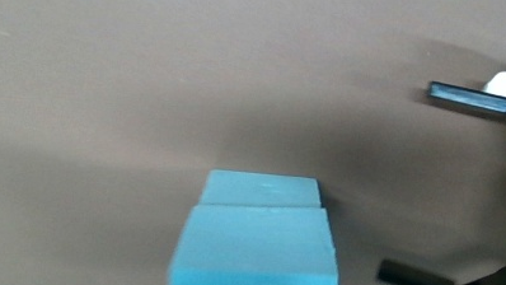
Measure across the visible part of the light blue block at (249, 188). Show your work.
Actual size ≈ 6.3 cm
Opposite edges: (205, 187), (318, 191)
Size in the image = √((318 − 205)² + (191 − 187)²) = 113 px
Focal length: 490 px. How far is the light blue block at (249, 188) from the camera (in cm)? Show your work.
Depth = focal length × actual size ÷ size in the image = 490 × 6.3 ÷ 113 = 27.3 cm
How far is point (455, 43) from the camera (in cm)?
26.9
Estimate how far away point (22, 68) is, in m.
0.281
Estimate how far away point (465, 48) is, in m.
0.270
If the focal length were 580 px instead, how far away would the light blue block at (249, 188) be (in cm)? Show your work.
Depth = focal length × actual size ÷ size in the image = 580 × 6.3 ÷ 113 = 32.3 cm
